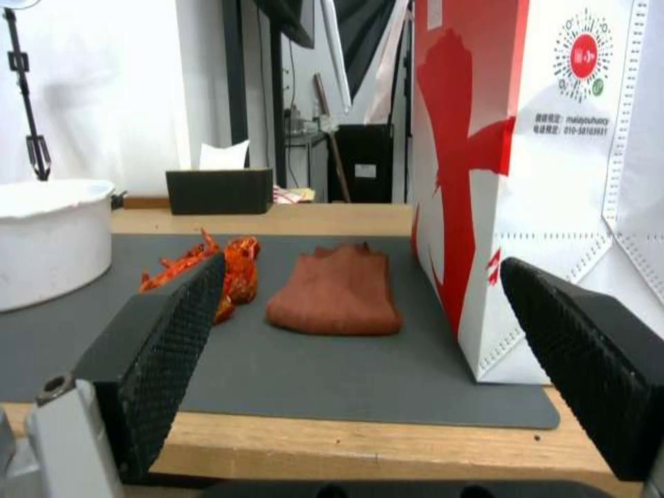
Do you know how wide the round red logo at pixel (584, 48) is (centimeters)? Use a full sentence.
The round red logo at pixel (584, 48) has a width of 1.8 cm.
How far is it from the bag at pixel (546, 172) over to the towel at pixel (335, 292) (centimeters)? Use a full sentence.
The bag at pixel (546, 172) and the towel at pixel (335, 292) sit about 22.3 cm from each other.
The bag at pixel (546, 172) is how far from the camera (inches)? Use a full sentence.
In camera coordinates, the bag at pixel (546, 172) has a depth of 9.7 in.
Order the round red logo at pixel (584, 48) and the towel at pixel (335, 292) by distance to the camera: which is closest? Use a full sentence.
Out of the round red logo at pixel (584, 48) and the towel at pixel (335, 292), closest to the camera is the round red logo.
